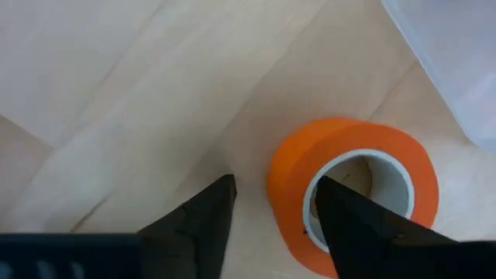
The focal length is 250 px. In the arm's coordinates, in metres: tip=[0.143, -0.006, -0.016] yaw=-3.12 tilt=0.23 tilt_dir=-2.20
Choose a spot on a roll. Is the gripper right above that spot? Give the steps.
Roll: pixel (335, 140)
Going straight down, the gripper lands at: (273, 185)
Gap right in the image: about 0.017 m
Gap up in the image: about 0.023 m
Image right, in the arm's axes = (cos(yaw), sin(yaw)) = (cos(-3.12), sin(-3.12)) = (-1.000, -0.022)
Image up, in the arm's axes = (-sin(yaw), cos(yaw)) = (0.022, -1.000)
Move = gap right * image right + gap up * image up = 0.017 * (-1.000, -0.022) + 0.023 * (0.022, -1.000) = (-0.016, -0.023) m
New position = tip + move = (0.143, -0.006) + (-0.016, -0.023) = (0.127, -0.029) m
Length of the move = sqrt((-0.016)^2 + (-0.023)^2) = 0.028 m
Lined up (within 0.02 m)? 0.028 >= 0.02, so no
